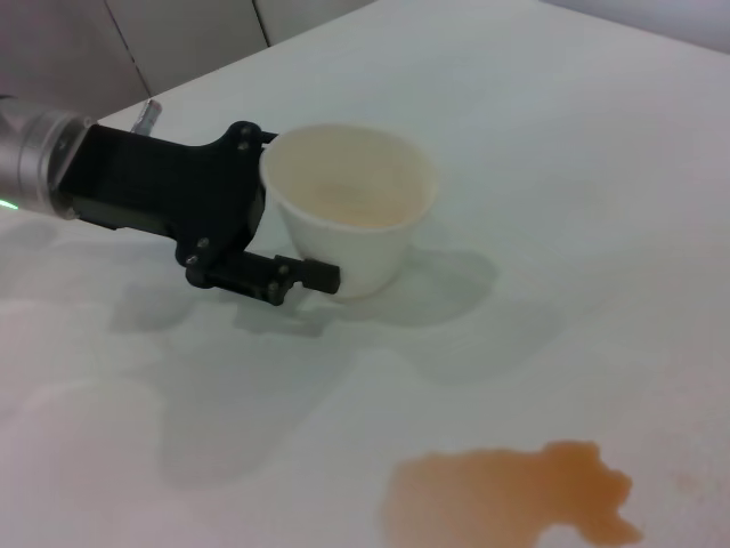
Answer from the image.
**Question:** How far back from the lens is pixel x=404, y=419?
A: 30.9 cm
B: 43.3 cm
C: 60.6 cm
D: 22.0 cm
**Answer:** A

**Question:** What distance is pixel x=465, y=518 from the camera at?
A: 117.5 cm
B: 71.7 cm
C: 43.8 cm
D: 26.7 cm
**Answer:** D

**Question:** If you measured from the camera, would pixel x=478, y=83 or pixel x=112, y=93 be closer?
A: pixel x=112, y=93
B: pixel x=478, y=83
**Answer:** B

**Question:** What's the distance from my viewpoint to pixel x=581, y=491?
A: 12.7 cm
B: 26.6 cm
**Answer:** B

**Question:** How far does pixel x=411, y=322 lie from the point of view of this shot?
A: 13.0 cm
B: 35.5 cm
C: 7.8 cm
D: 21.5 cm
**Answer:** B

